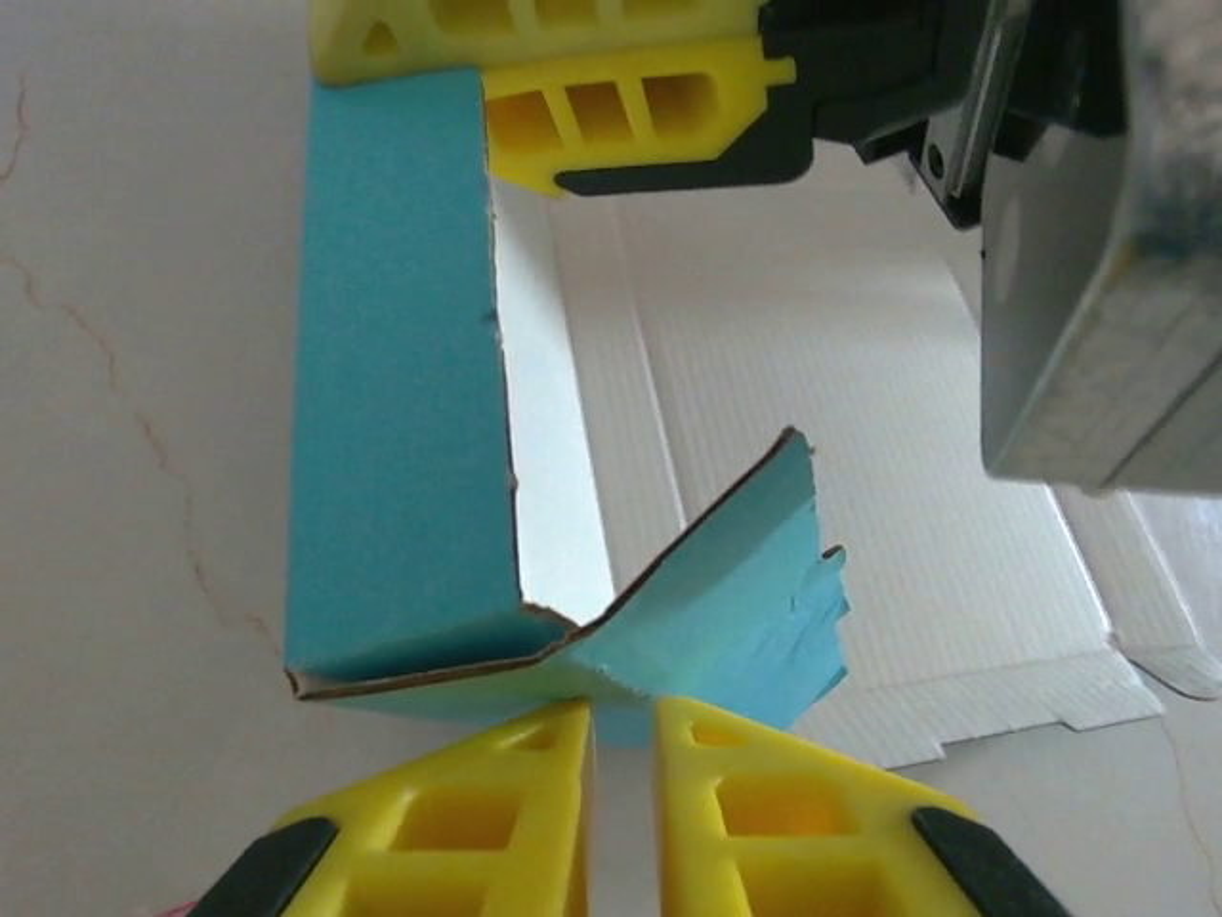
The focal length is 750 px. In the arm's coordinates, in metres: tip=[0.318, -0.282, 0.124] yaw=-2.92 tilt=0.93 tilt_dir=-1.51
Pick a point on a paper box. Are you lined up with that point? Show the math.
Paper box: pixel (392, 383)
Going straight down, the gripper lands at: (623, 737)
Error right in the image ≈ -0.030 m
Error up in the image ≈ 0.033 m
Image right, in the arm's axes = (cos(yaw), sin(yaw)) = (cos(-2.92), sin(-2.92)) = (-0.976, -0.220)
Image up, in the arm's axes = (-sin(yaw), cos(yaw)) = (0.220, -0.976)
Move = error right × image right + error up × image up = -0.030 × (-0.976, -0.220) + 0.033 × (0.220, -0.976) = (0.037, -0.026) m
New position = tip + move = (0.318, -0.282) + (0.037, -0.026) = (0.355, -0.308) m
Distance to move = √(0.037² + (-0.026)²) = 0.045 m
Lined up (within 0.02 m)? 0.045 ≥ 0.02, so no
